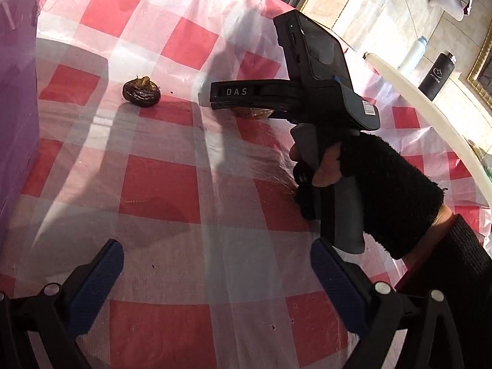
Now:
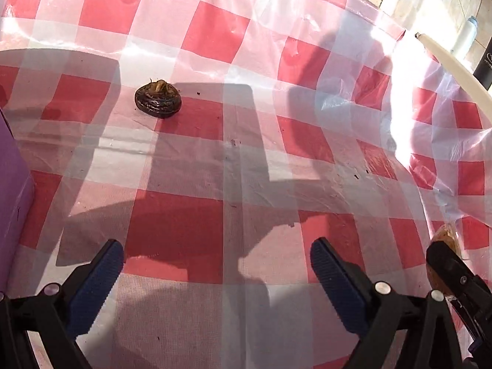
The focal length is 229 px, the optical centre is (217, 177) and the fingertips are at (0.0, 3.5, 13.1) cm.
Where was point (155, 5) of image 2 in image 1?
[145, 16]
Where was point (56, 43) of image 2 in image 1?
[57, 36]
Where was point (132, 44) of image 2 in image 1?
[121, 46]
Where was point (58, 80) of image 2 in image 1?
[55, 69]
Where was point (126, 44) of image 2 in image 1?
[116, 46]
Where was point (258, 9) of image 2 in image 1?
[226, 28]
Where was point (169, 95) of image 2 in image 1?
[152, 89]
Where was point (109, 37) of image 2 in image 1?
[103, 38]
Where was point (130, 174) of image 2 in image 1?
[122, 144]
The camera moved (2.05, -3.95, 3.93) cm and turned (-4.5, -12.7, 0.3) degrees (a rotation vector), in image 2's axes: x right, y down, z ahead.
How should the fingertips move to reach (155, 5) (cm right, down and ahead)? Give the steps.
In image 1: (145, 16)
Lens distortion: too large to triangulate
Estimated depth ≈ 16.3 cm
Right of the camera ≈ -5.8 cm
Down from the camera ≈ -16.1 cm
Offset = (right, down, depth) - fingertips = (-5.8, -16.1, 16.3) - (0.0, 3.5, 13.1) = (-5.8, -19.6, 3.2) cm
Would the fingertips close on that exact spot? no
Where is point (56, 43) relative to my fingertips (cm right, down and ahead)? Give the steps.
In image 1: (57, 36)
Lens distortion: too large to triangulate
Estimated depth ≈ 16.0 cm
Right of the camera ≈ -16.6 cm
Down from the camera ≈ -13.8 cm
Offset = (right, down, depth) - fingertips = (-16.6, -13.8, 16.0) - (0.0, 3.5, 13.1) = (-16.6, -17.3, 2.9) cm
Would the fingertips close on that exact spot? no
